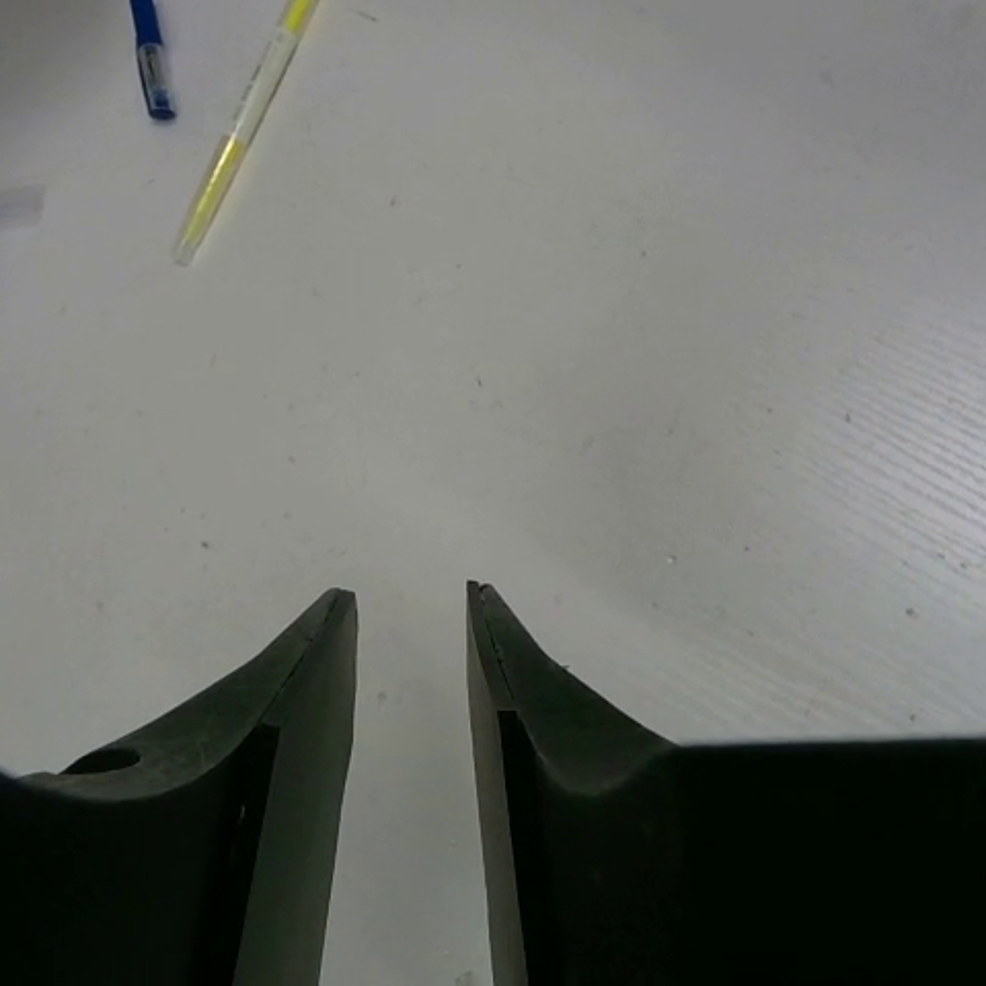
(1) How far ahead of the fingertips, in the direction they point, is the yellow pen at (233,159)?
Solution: ~23.6 cm
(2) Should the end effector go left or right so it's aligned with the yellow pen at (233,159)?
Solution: left
